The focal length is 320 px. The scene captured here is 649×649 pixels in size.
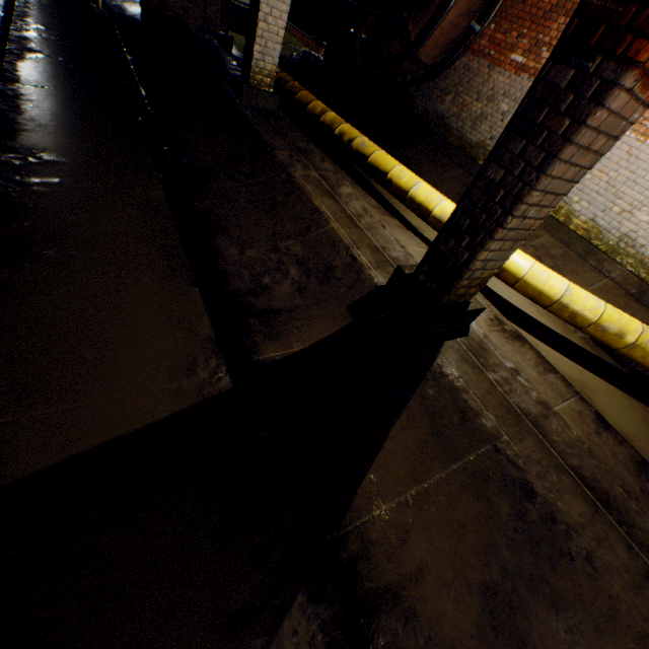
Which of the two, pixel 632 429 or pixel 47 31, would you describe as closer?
pixel 632 429

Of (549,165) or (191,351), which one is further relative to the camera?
(191,351)

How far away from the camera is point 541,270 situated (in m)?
4.02

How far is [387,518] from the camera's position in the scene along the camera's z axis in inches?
76.4

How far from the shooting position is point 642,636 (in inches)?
65.2

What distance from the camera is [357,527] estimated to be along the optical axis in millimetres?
1862

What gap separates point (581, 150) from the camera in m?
1.89

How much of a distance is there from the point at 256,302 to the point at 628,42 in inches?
106

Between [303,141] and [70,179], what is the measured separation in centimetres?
317

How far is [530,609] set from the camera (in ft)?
5.75

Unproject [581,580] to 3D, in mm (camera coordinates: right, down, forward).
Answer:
(1423, 1417, 1796)

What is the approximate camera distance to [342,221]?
364cm

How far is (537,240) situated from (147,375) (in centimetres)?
682

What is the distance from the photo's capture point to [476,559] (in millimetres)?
1880

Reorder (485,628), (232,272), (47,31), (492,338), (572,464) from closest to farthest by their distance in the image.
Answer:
(485,628)
(572,464)
(232,272)
(492,338)
(47,31)

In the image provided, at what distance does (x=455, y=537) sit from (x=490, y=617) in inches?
14.4

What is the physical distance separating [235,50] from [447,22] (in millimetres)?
6531

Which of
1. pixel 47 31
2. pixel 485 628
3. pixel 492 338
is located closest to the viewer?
pixel 485 628

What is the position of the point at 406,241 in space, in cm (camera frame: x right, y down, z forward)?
(114, -115, 452)

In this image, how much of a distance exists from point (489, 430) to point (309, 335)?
4.91 feet

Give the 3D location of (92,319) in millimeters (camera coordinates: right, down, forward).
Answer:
(-1669, -33, 2338)

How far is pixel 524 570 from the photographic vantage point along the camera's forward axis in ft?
6.06

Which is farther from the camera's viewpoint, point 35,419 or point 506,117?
point 506,117
